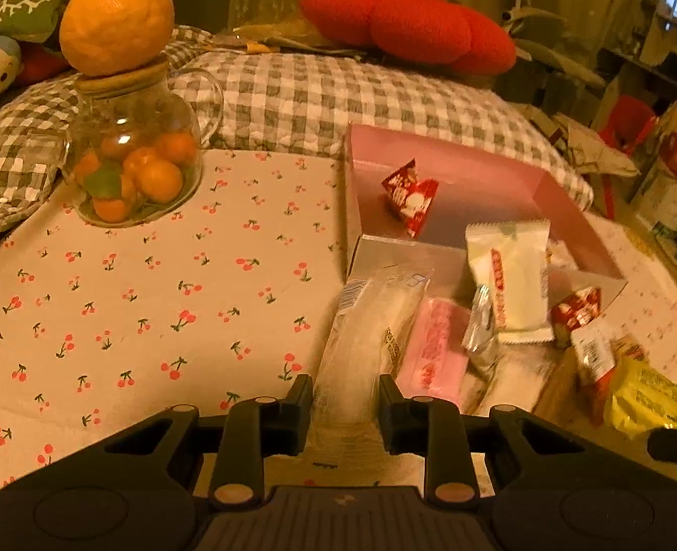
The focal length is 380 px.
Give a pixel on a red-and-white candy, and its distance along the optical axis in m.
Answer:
(409, 196), 0.313 m

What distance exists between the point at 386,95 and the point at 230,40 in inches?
11.26

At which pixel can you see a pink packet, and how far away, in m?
(437, 347), 0.210 m

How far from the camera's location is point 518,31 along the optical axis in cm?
138.4

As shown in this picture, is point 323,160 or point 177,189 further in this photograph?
point 323,160

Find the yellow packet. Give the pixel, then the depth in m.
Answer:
[654, 403], 0.135 m

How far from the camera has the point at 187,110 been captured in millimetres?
308

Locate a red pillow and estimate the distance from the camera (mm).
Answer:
(407, 24), 421 mm

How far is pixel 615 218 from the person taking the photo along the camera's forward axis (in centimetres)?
125.5

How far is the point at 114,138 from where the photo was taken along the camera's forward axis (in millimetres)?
250

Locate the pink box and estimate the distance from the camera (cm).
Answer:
(452, 191), 39.5 cm

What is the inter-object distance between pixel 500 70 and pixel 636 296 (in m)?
0.421

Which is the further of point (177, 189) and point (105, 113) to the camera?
point (177, 189)

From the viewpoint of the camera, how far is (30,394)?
166mm

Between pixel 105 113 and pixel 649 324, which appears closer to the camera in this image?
pixel 105 113

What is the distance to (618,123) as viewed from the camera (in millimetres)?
1138

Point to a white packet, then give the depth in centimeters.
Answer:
(513, 277), 23.6 centimeters

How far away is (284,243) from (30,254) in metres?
0.230

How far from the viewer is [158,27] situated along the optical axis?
8.33 inches

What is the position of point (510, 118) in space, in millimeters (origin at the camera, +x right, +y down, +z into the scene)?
(238, -222, 450)

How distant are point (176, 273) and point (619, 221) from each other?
165.2 cm

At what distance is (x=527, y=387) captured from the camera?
20.8cm

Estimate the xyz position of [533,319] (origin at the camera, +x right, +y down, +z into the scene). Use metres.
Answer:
(0.138, 0.030, 0.238)
